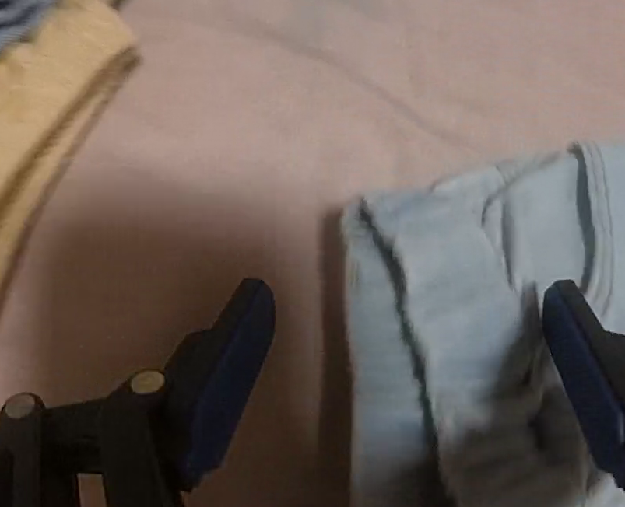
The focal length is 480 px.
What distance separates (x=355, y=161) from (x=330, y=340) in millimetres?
56

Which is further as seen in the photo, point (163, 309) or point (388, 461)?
point (163, 309)

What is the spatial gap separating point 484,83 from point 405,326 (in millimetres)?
110

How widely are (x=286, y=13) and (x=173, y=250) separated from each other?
9.6 cm

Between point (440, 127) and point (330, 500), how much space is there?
0.408ft

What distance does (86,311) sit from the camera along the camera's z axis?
120 millimetres

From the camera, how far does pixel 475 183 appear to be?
13.2 cm

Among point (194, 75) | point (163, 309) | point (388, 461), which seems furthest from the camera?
point (194, 75)

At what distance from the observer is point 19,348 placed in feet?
0.369

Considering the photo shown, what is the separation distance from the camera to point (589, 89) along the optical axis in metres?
0.180

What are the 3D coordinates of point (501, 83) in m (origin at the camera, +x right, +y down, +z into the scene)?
(0.074, -0.066, 0.170)

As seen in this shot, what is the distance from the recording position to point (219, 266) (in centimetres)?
13.0

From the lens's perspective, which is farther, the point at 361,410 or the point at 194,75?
the point at 194,75

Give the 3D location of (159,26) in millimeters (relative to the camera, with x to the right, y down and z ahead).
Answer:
(-57, -76, 150)

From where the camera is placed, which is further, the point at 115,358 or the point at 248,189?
the point at 248,189

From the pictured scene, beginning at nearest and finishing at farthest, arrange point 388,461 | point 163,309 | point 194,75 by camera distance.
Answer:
point 388,461, point 163,309, point 194,75

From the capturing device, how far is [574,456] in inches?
3.91

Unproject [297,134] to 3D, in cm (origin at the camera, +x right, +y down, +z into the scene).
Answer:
(-0.5, -3.7, 14.7)

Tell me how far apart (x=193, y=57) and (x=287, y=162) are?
50mm

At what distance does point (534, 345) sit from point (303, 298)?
0.062 metres

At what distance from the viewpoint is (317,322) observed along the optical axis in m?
0.130

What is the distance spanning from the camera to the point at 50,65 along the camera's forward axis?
0.389 feet

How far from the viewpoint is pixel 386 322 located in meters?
0.113
